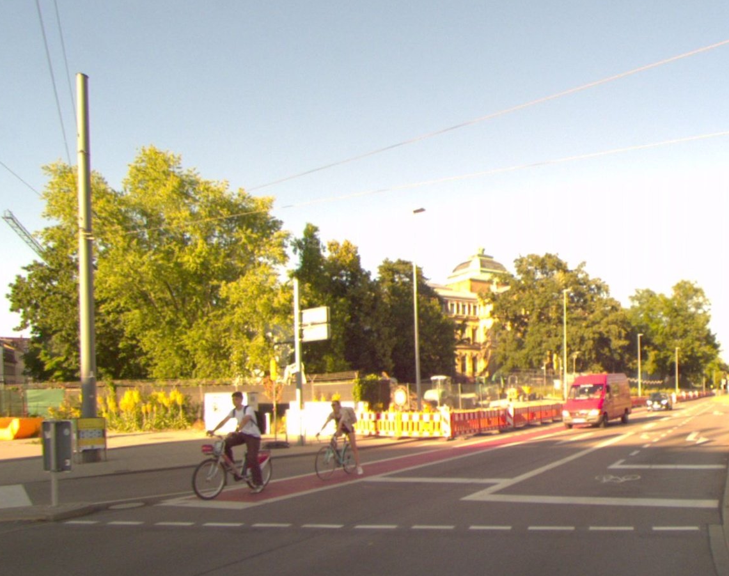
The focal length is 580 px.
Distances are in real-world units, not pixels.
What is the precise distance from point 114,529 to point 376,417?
15.1 meters

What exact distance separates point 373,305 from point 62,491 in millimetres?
52386

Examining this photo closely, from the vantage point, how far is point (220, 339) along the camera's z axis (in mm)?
51610

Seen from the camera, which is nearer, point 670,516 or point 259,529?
point 670,516

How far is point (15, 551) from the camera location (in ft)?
25.4

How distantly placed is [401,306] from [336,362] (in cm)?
1546

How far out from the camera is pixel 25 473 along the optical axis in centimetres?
1723

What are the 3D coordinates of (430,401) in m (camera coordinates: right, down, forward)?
(4.76, 7.89, 40.98)

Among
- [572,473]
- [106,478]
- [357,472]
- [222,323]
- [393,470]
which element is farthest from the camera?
[222,323]

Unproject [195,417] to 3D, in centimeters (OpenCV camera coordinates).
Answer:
(-848, 698, 3326)

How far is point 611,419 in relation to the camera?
2403cm

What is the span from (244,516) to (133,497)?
3.95m

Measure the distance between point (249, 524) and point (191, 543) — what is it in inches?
43.4

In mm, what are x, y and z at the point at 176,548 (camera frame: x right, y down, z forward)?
(-2154, 3072, 7207)

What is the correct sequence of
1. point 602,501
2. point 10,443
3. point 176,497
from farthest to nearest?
point 10,443 > point 176,497 > point 602,501

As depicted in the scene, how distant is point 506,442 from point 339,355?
4584 centimetres

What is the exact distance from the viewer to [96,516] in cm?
991

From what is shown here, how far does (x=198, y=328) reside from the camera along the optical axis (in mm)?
50627

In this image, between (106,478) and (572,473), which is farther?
(106,478)

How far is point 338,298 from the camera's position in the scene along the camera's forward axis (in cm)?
5992

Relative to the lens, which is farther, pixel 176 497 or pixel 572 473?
pixel 176 497

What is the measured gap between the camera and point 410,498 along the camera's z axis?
30.6 ft

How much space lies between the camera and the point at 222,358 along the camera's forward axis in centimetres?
5276
